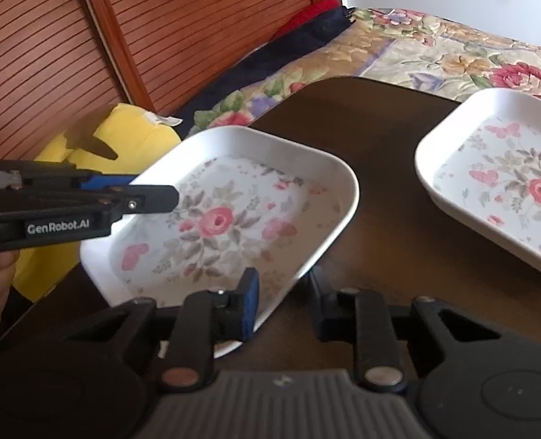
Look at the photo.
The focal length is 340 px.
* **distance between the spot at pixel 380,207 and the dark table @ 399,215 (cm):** 1.3
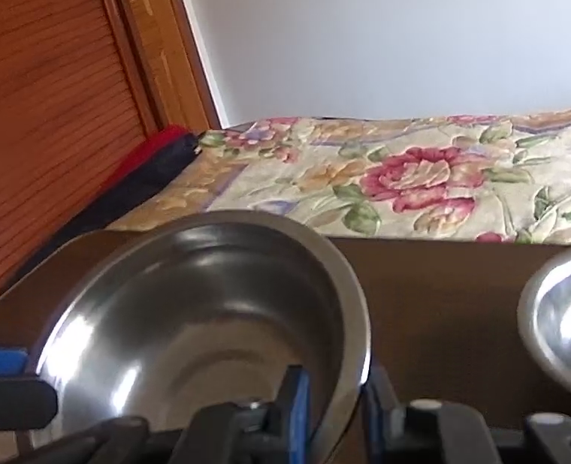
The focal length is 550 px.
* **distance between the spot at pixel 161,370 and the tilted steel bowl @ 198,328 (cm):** 2.1
